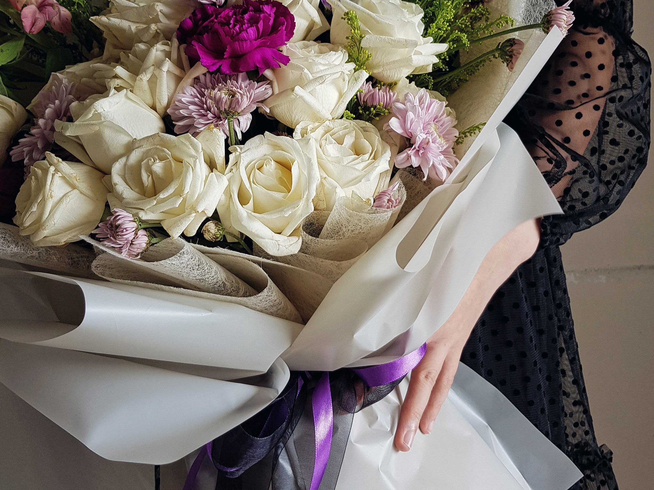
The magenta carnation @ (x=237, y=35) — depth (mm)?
430 mm

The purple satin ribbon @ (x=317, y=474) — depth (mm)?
501 mm

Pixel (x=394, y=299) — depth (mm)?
450 mm

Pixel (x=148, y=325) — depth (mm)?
444 mm

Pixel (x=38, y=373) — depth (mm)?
504 mm

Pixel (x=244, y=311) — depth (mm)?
462 mm

